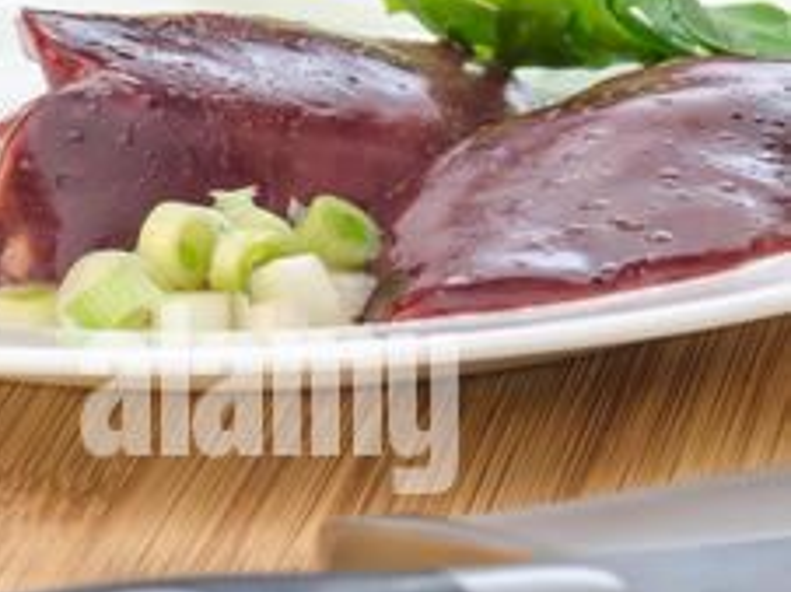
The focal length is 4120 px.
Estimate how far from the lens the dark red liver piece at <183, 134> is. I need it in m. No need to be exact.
The estimated depth of the dark red liver piece at <183, 134> from the camera is 0.65 m.
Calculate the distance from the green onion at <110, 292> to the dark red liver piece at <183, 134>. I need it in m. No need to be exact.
The estimated distance from the dark red liver piece at <183, 134> to the green onion at <110, 292> is 0.05 m.
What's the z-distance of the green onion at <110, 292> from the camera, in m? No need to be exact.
The camera sees the green onion at <110, 292> at a depth of 0.61 m.
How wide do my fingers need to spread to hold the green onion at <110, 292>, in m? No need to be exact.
In reality, the green onion at <110, 292> is 0.01 m wide.
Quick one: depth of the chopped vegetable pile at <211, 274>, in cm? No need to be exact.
The chopped vegetable pile at <211, 274> sits 62 cm from the camera.
